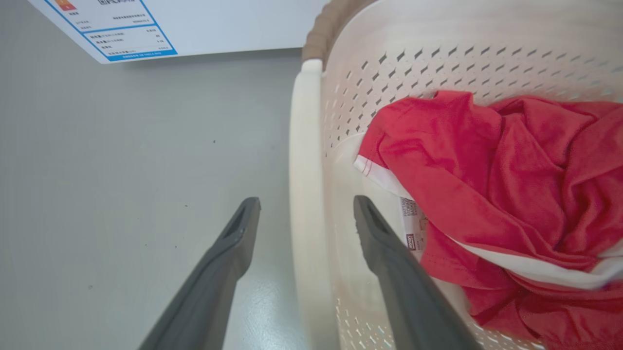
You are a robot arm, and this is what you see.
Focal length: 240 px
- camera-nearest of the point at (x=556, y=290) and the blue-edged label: The point at (x=556, y=290).
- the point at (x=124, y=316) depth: 0.227 m.
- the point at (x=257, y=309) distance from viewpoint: 0.226 m.
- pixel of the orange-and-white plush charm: Not in the image.
